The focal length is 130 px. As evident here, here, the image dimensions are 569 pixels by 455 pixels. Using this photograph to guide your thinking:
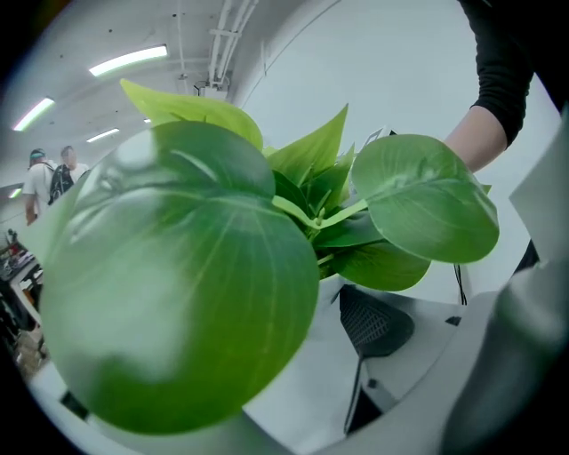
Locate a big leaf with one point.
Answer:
[179, 285]

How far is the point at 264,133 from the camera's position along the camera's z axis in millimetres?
1395

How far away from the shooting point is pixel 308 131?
2.795 feet
